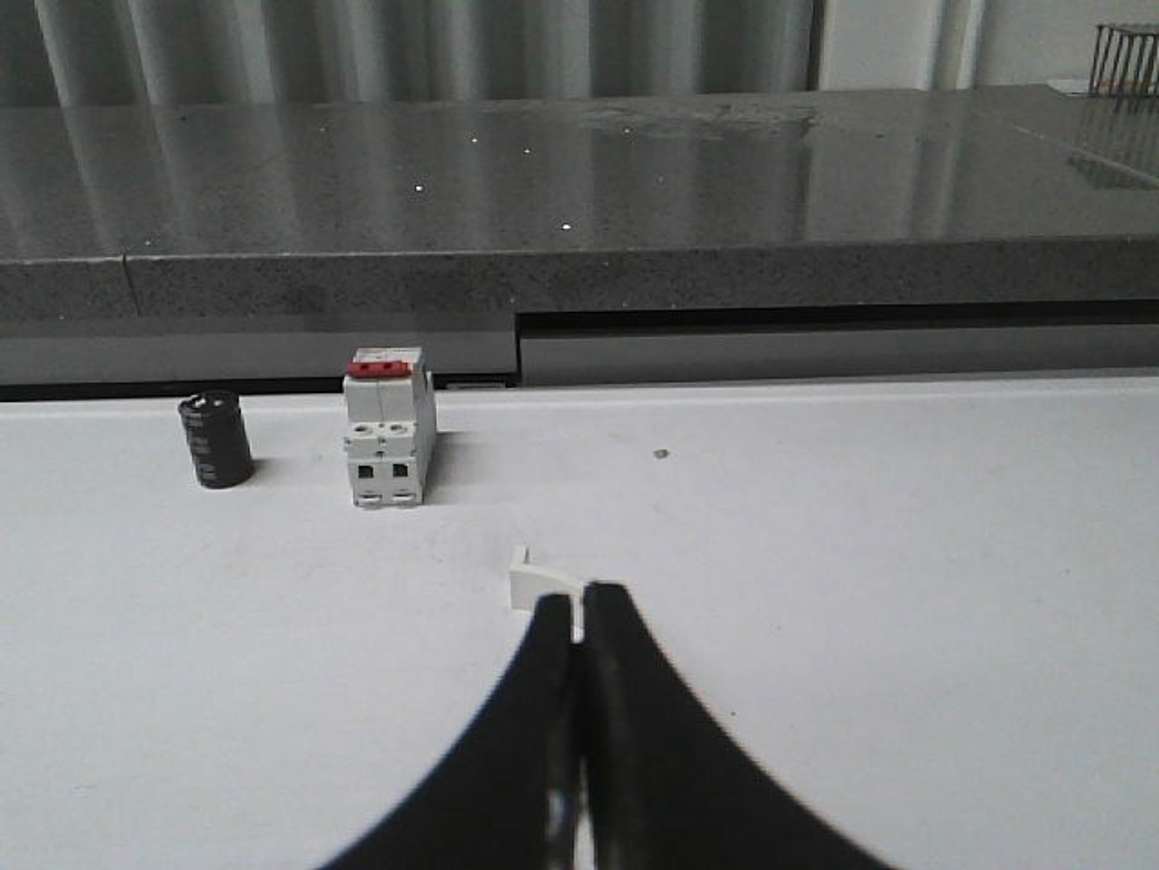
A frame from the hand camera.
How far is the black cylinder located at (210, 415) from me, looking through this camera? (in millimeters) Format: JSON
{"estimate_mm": 468}

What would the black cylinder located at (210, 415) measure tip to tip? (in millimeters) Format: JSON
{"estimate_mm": 53}

